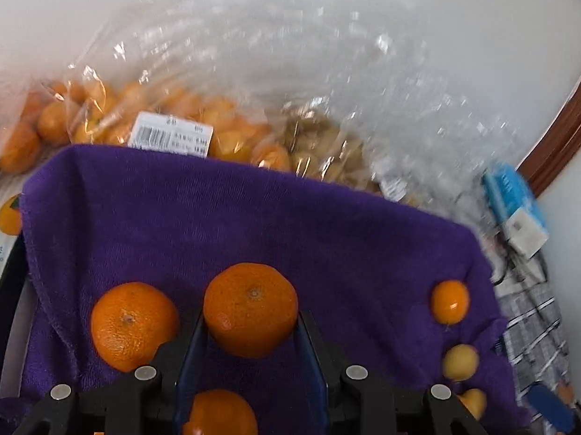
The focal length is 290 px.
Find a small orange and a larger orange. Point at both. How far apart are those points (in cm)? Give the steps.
Small orange: pixel (219, 434), depth ≈ 9.3 cm
Larger orange: pixel (250, 305), depth ≈ 10.3 cm
Offset in the image plane ≈ 5.2 cm
Depth offset = 10.3 - 9.3 = 1.0 cm
Distance = √(offset in the image plane² + depth offset²) = √(5.2² + 1.0²) = 5.3 cm
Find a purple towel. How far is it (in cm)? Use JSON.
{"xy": [109, 217], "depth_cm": 15.5}
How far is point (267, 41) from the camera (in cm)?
18.4
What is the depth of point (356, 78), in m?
0.209
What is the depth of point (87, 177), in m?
0.147
